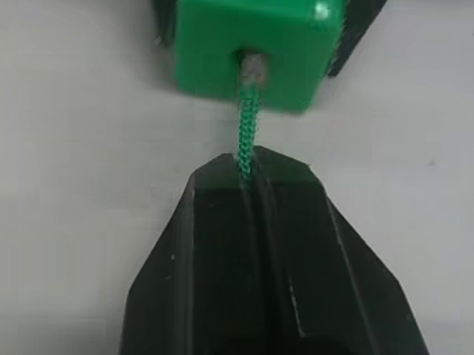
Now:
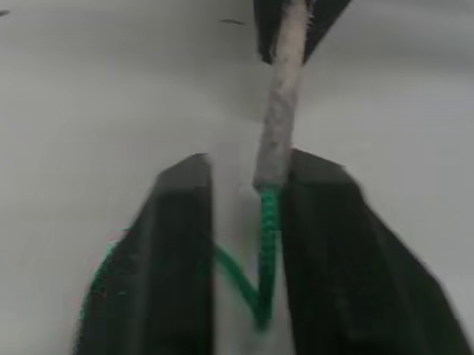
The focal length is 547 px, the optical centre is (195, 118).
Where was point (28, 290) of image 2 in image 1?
[58, 124]
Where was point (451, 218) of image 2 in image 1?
[456, 69]
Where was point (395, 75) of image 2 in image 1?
out of view
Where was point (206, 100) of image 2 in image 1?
out of view
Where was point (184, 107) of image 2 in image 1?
out of view
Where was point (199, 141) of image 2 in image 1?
hidden
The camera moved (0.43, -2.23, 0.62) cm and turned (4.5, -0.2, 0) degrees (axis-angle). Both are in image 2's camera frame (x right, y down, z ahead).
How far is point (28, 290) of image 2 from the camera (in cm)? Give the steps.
Same point in image 1: (58, 124)
Lens distortion: small
With the camera's turn undone = (58, 124) rotated by (-4.5, 0.2, 0) degrees = (59, 167)
Shift in y = 167 - 290 = -123 px
Pixels from centre = 167 - 118 = 49 px
Depth = (focal length * move down - pixels from centre * move ahead) / shift = (547 * (-2.23) - 49 * 0.62) / (-123) = (-1219.81 - 30.38) / (-123) = -1250.19 / (-123) = 10.2 cm
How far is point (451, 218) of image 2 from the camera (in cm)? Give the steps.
Same point in image 1: (456, 69)
Lens distortion: small
With the camera's turn undone = (456, 69) rotated by (-4.5, 0.2, 0) degrees = (457, 112)
Shift in y = 112 - 218 = -106 px
Pixels from centre = 112 - 118 = -6 px
Depth = (focal length * move down - pixels from centre * move ahead) / shift = (547 * (-2.23) - (-6) * 0.62) / (-106) = (-1219.81 - (-3.72)) / (-106) = -1216.09 / (-106) = 11.5 cm
